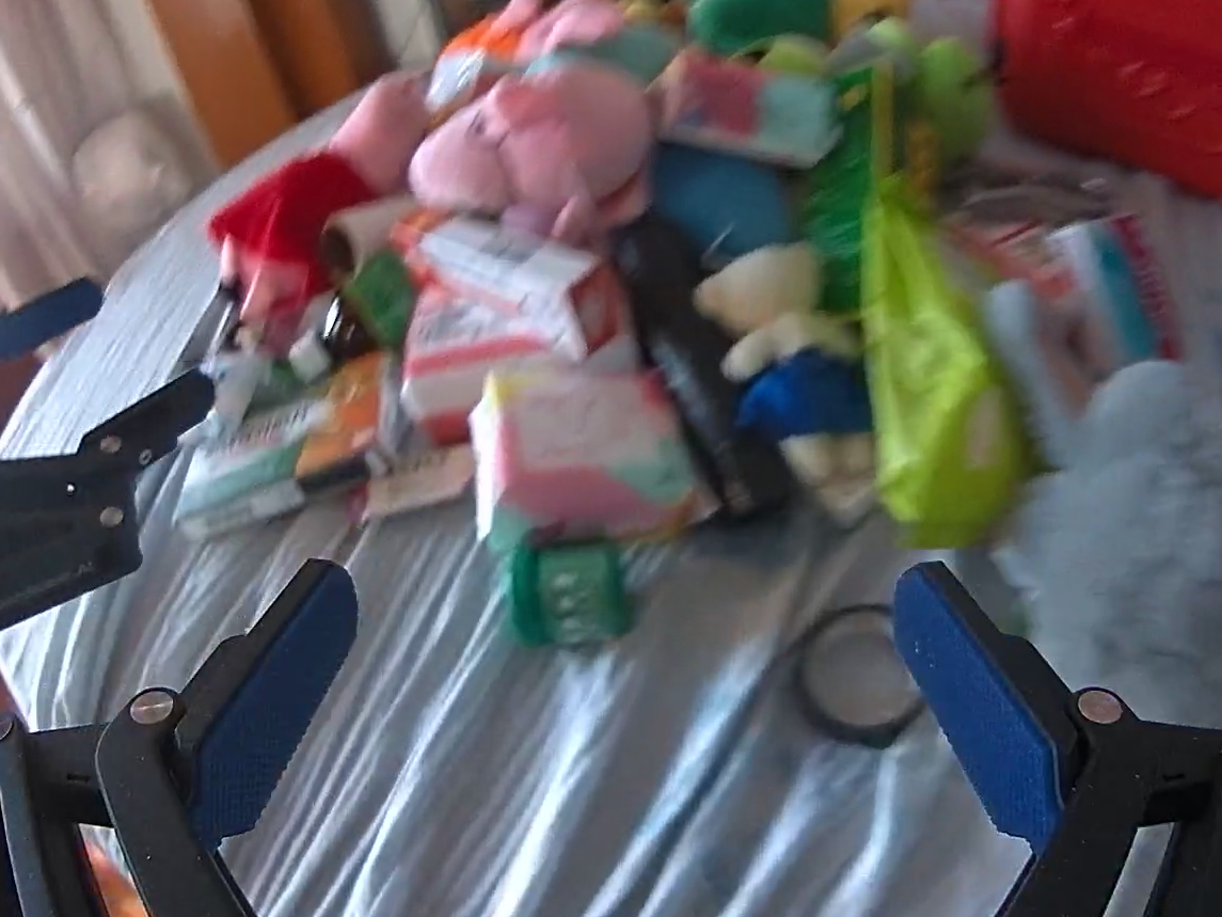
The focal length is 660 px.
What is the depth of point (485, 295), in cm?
31.9
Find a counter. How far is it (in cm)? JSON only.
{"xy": [532, 819], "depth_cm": 20.7}
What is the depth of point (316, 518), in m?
0.318
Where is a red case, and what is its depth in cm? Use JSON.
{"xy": [1149, 61], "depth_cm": 35.1}
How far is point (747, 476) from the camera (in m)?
0.269
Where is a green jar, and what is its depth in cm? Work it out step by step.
Pixel: (569, 596)
Endpoints: (503, 595), (630, 593)
Size in the image = sqrt((630 - 503)**2 + (595 - 593)**2) = 127 px
Physical size ~ 4.9 cm
Distance from the camera = focal length * physical size / size in the image = 660 * 4.9 / 127 = 25.5 cm
